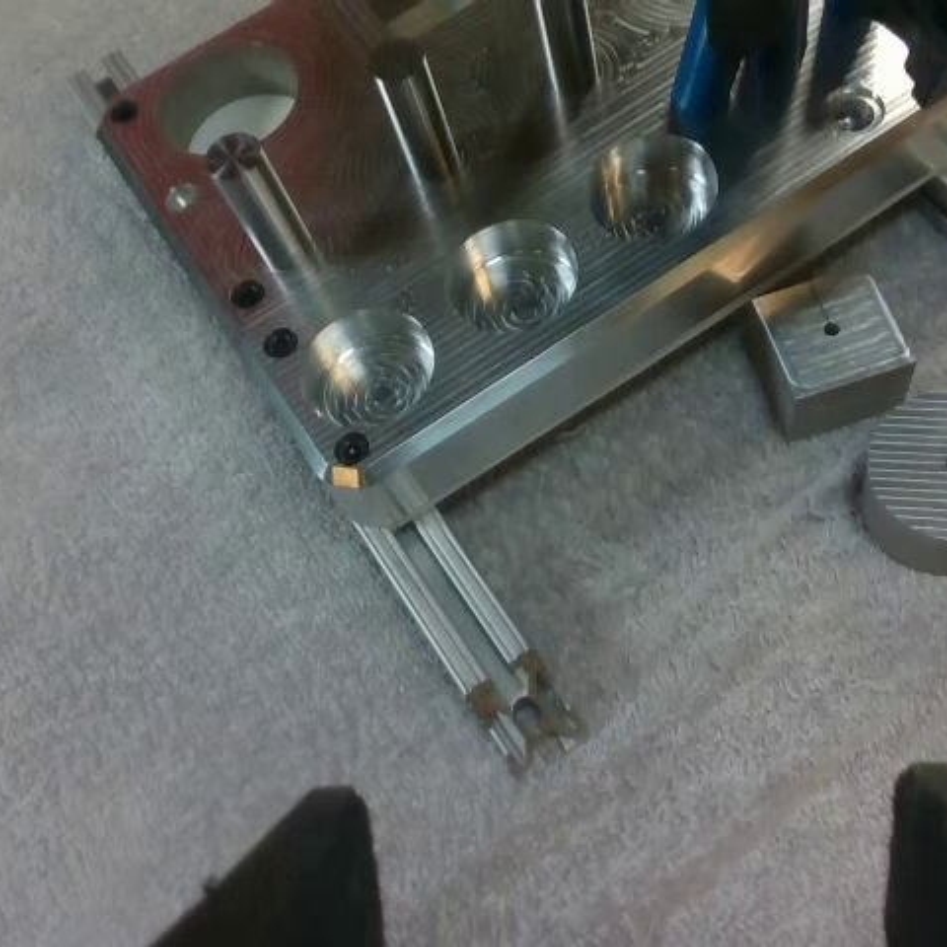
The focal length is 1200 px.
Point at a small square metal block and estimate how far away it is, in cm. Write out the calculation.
Position in the image: (827, 344)
Edges: (810, 282), (856, 421)
Size in the image = √((856 − 810)² + (421 − 282)²) = 146 px
True size ≈ 4.7 cm
Distance from the camera = focal length × true size ÷ size in the image = 1200 × 4.7 ÷ 146 = 38.6 cm
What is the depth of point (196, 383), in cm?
43.4
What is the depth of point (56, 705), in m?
0.39
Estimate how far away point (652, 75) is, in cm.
39.1
